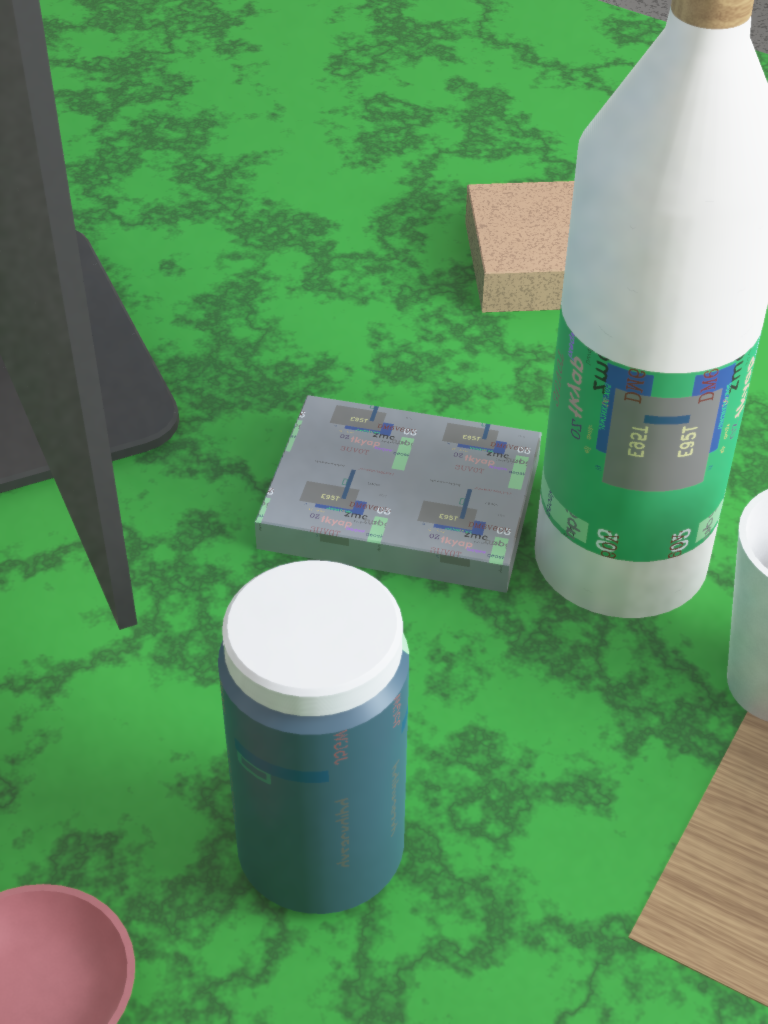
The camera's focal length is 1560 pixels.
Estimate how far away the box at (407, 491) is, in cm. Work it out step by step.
Real span ≈ 13.0 cm
Edge pixels: (276, 469), (525, 512)
Span in the image = sqrt((525 - 276)^2 + (512 - 469)^2) = 253 px
Distance from the camera = focal length * real span / span in the image = 1560 * 13.0 / 253 = 80.2 cm
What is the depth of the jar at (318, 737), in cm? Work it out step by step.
Real span ≈ 6.8 cm
Edge pixels: (226, 737), (406, 737)
Span in the image = 406 - 226 = 180 px
Distance from the camera = focal length * real span / span in the image = 1560 * 6.8 / 180 = 58.9 cm
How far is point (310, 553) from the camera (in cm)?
78.6
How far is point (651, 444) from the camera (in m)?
0.68
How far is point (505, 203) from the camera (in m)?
0.96
